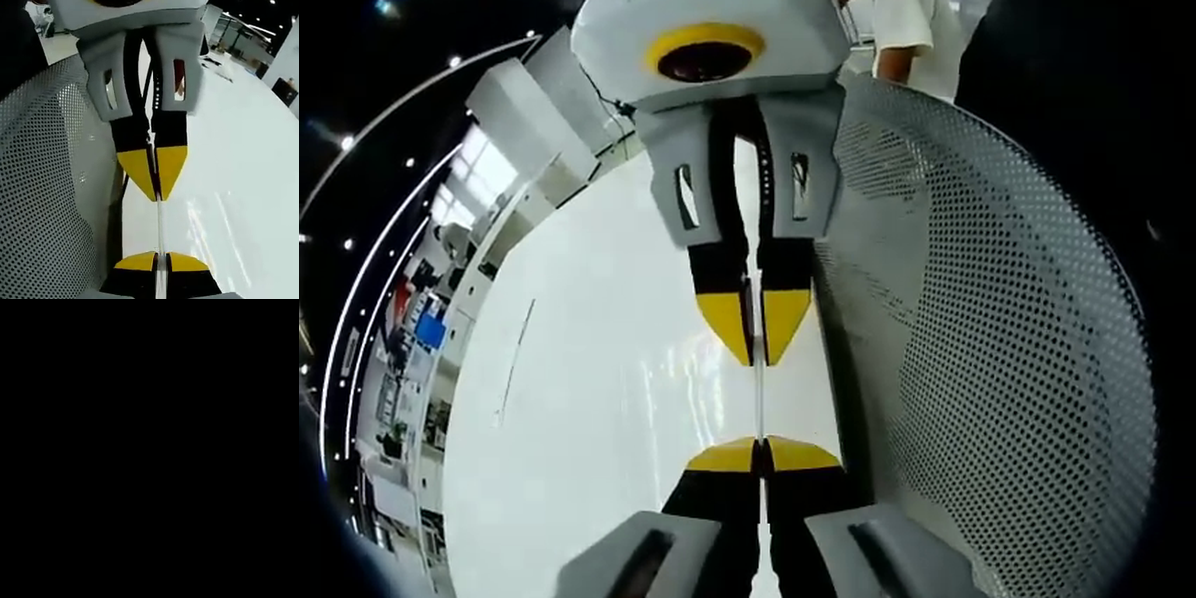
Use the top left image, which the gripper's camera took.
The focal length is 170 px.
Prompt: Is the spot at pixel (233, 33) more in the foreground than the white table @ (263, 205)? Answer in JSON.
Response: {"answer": false}

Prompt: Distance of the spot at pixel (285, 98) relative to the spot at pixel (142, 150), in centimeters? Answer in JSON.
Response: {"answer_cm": 255.9}

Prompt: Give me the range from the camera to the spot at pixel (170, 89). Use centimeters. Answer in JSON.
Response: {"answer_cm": 10.2}

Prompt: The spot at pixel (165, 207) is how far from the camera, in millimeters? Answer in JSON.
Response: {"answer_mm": 226}

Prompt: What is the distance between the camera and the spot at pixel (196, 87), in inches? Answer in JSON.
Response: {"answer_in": 3.9}

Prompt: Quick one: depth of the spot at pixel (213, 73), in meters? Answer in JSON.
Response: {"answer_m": 0.759}

